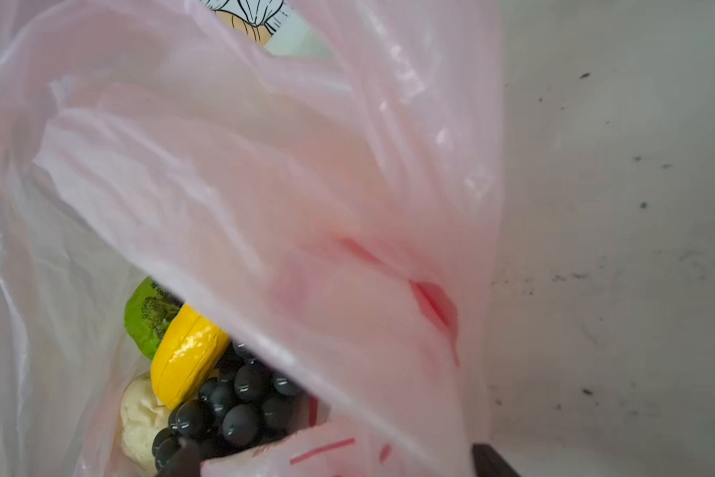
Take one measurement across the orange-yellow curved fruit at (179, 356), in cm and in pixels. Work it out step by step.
Physical size ~ 3.1 cm
Edge pixels: (160, 344), (207, 374)
Size in pixels = sqrt((207 - 160)**2 + (374 - 344)**2) = 56 px
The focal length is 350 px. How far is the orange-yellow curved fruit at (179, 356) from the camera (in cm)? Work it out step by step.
Depth = focal length * physical size / size in pixels = 350 * 3.1 / 56 = 19.4 cm
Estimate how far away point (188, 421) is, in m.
0.187
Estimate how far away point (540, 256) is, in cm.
12.9
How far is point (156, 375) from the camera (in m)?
0.201
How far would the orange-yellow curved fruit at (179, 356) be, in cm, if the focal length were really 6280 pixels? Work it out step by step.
Depth = focal length * physical size / size in pixels = 6280 * 3.1 / 56 = 347.6 cm
